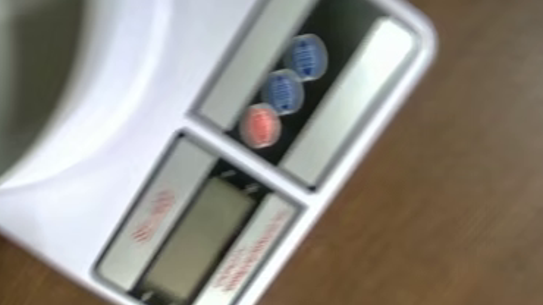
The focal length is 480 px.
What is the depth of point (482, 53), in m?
0.181
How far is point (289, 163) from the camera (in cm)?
17.8
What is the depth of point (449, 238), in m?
0.195
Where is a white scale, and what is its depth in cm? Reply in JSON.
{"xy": [261, 52], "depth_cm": 16.8}
